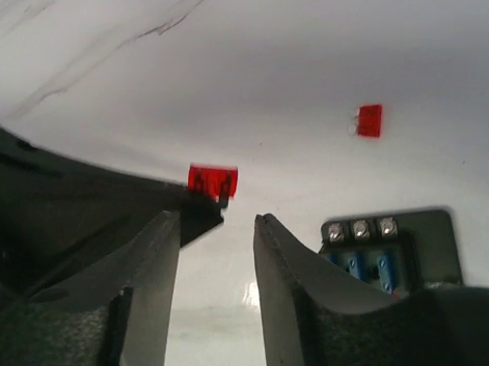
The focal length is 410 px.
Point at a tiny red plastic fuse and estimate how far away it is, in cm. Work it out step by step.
Pixel: (213, 180)
Opposite edges: (189, 179), (237, 184)
Apparent size = √((237 - 189)² + (184 - 179)²) = 48 px
Actual size ≈ 1.9 cm
Depth = focal length × actual size / apparent size = 410 × 1.9 / 48 = 16.2 cm
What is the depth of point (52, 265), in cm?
15.6
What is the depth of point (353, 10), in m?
0.239
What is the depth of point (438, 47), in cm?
21.3
